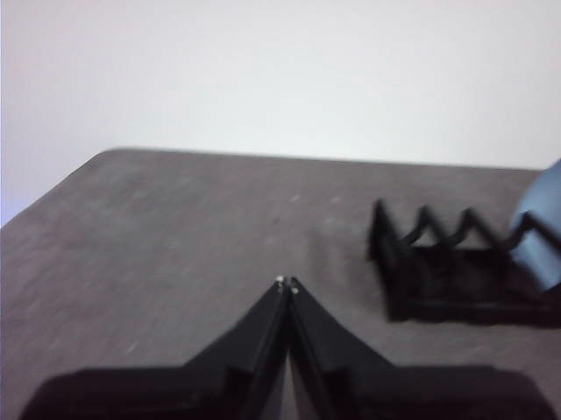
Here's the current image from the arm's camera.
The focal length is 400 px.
**Question:** please estimate depth for the surface at 34,100
In millimetres, please.
**Answer:** ~753 mm

**Question:** Distance of the surface at 5,185 from the lens? In millimetres, please.
**Answer:** ~824 mm

**Question:** From where the camera sits, does the surface at 315,222 lie nearer than the surface at 301,301? Write 1 for yes and 0 for no.
**Answer:** 0

**Question:** How much further from the lens than the surface at 347,222 is the surface at 273,111? In millimetres, please.
**Answer:** ~202 mm

